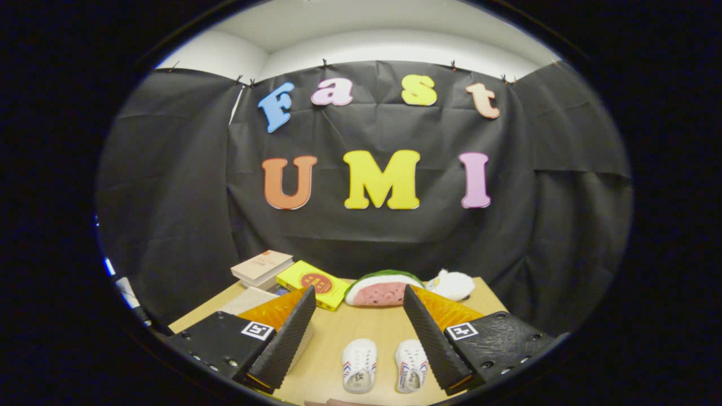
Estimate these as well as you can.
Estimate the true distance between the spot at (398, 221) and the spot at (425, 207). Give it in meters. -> 0.136m
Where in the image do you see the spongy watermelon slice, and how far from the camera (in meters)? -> (383, 288), 0.533m
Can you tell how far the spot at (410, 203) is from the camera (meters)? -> 0.751m
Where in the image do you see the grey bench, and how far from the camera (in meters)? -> not in view
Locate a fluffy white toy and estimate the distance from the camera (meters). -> (451, 285), 0.511m
